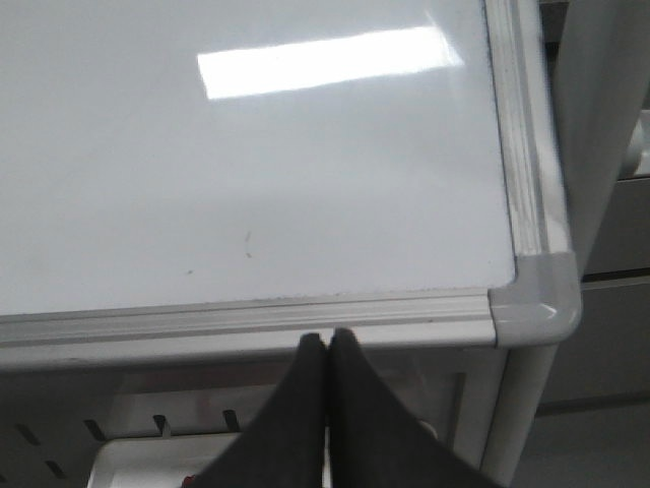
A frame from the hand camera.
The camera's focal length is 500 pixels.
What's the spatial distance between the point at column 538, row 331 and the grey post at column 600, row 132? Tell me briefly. approx 71 mm
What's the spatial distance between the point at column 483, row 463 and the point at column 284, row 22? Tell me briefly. approx 287 mm
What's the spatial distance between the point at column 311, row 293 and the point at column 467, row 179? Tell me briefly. approx 73 mm
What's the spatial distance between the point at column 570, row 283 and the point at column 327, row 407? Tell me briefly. approx 126 mm
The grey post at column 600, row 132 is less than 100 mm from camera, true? No
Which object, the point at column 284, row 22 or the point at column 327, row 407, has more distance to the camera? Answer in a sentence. I think the point at column 284, row 22.
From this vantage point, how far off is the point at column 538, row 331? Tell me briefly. Approximately 176 mm.
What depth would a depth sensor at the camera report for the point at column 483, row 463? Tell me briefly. Approximately 322 mm.
